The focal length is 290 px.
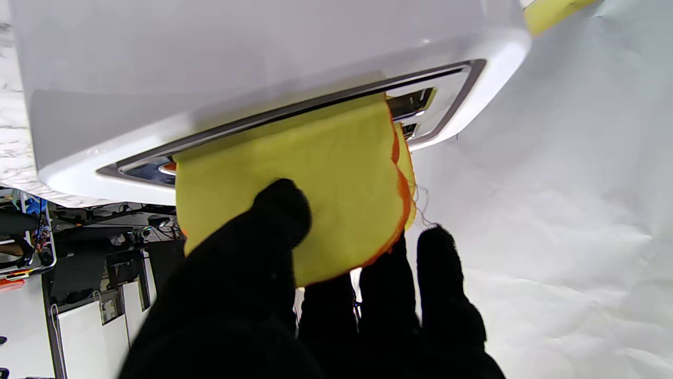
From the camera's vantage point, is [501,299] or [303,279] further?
[501,299]

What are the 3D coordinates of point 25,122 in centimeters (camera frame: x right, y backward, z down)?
(-36.8, -34.0, -9.5)

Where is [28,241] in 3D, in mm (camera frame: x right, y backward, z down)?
(-1958, -1830, 261)

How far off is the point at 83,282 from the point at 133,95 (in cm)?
405.1

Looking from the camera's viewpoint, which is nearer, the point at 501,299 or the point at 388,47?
the point at 388,47

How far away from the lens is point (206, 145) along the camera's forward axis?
0.367 ft

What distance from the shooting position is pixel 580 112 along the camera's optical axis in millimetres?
532

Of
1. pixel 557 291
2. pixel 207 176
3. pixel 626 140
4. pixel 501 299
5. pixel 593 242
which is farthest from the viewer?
pixel 501 299

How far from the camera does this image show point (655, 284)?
48.5cm

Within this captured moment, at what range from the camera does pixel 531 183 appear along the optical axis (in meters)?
0.604

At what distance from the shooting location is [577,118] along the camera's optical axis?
21.11 inches

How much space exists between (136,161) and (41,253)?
3434mm

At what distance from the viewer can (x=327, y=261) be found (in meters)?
0.110

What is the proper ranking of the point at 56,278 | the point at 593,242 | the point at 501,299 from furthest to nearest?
the point at 56,278 > the point at 501,299 > the point at 593,242

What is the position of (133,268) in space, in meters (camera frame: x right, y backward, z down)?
(-3.429, -4.985, 1.172)

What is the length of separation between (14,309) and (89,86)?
425.2 centimetres

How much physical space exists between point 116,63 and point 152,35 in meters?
0.017

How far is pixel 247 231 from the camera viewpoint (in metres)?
0.078

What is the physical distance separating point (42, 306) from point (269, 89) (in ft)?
14.501

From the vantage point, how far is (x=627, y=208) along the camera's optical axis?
0.508 meters

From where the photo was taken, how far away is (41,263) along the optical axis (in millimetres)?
2434

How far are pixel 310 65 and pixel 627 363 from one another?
0.768m

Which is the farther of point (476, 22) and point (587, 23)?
point (587, 23)
